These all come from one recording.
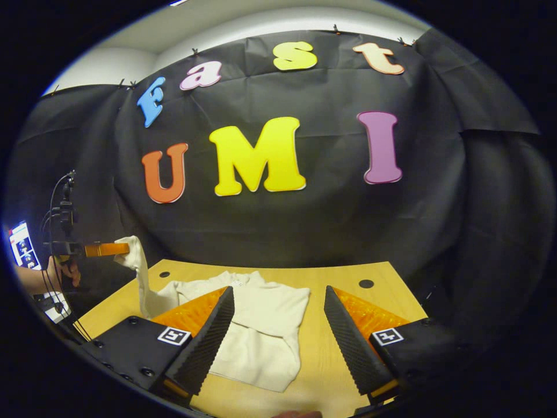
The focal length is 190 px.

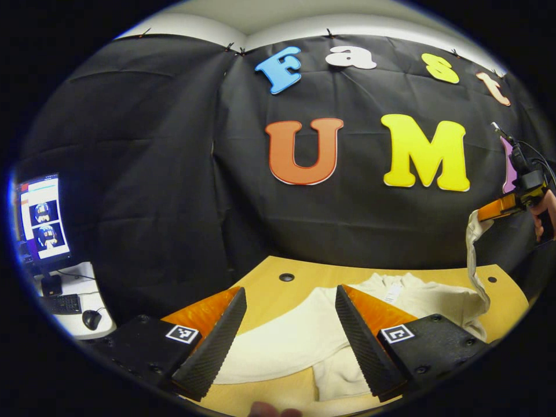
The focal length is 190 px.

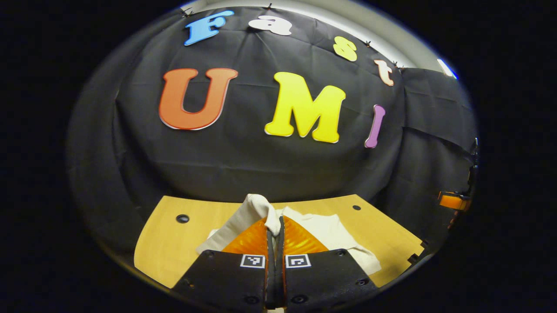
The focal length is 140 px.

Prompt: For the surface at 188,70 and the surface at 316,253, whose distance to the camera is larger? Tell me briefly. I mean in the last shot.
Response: Probably the surface at 188,70.

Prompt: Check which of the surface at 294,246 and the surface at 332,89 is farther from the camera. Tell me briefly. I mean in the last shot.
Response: The surface at 332,89 lies farther out.

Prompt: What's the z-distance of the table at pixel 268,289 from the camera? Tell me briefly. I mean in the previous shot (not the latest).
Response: It's 0.487 m away.

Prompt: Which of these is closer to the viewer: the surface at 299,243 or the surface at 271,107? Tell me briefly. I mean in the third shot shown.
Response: That would be the surface at 299,243.

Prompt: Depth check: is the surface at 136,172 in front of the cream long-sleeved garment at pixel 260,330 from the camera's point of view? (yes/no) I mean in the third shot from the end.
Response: No.

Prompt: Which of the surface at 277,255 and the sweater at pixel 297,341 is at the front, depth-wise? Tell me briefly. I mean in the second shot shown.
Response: It's the sweater at pixel 297,341.

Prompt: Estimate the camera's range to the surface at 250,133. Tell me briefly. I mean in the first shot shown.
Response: Depth: 0.659 m.

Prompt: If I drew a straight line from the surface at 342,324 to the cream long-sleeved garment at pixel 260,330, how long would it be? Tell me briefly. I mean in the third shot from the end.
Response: 0.390 m or so.

